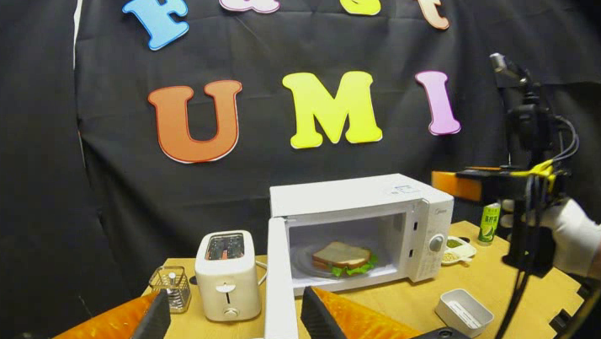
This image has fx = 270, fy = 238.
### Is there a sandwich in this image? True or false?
true

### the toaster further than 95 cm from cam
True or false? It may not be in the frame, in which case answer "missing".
false

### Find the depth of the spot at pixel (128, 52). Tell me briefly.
The depth is 70.8 cm.

